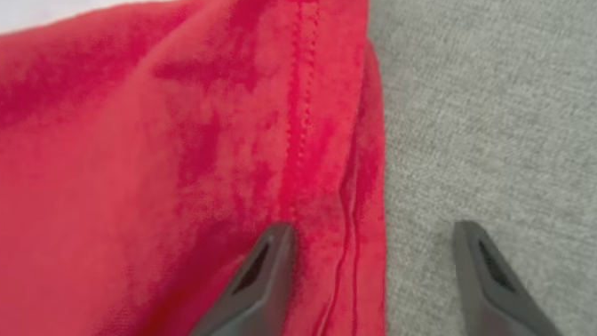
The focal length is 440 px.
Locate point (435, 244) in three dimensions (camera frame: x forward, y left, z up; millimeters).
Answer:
(98, -32, -18)

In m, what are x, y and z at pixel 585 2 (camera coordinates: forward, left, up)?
(0.122, -0.084, 0.049)

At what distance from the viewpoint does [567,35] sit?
11.7 cm

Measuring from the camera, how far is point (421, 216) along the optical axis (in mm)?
100

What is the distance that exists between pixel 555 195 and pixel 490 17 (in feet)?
0.189

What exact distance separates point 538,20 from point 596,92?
2.8 centimetres

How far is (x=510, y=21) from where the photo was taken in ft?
0.402

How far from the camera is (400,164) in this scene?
0.107 meters

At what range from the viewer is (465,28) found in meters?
0.124

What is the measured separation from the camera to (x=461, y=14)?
0.415 ft

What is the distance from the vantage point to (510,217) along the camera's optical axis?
0.096 m

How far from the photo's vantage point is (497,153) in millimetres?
104

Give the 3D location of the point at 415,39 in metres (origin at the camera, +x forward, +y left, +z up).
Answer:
(0.125, -0.033, 0.037)

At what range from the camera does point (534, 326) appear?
0.230 ft

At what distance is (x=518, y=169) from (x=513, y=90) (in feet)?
0.077
